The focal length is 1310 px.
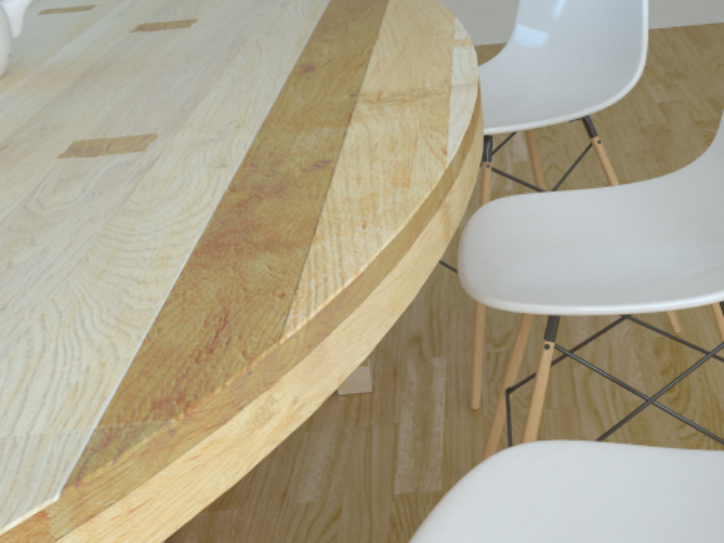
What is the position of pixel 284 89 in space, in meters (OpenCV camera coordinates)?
(-0.09, -0.21, 1.53)

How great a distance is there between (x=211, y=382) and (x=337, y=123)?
1.86ft

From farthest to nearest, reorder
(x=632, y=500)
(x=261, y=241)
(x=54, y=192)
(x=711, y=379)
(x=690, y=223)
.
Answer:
(x=711, y=379) → (x=690, y=223) → (x=54, y=192) → (x=632, y=500) → (x=261, y=241)

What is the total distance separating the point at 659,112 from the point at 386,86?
2454 mm

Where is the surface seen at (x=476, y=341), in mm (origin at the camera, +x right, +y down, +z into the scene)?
(197, 120, 2267)

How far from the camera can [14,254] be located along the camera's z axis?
1.11 meters

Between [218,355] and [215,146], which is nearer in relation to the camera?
[218,355]

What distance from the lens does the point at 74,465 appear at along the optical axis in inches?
30.3

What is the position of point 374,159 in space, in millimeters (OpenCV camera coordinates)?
(12, -105, 1231)

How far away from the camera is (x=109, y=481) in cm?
77

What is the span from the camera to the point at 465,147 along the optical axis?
1277 mm

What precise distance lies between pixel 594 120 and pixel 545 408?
5.58ft

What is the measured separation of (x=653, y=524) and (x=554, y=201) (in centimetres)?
77

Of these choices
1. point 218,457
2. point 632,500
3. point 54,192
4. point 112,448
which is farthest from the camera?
point 54,192

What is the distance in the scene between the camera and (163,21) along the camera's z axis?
6.63ft

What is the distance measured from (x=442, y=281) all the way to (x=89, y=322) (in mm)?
1893

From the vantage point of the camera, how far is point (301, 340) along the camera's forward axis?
91cm

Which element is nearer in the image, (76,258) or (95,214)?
(76,258)

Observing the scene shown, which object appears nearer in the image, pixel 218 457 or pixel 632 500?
pixel 218 457

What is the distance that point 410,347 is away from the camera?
8.32ft

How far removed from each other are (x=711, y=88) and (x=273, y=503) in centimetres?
238

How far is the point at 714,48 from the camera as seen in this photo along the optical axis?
4401 mm

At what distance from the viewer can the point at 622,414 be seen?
2191 millimetres
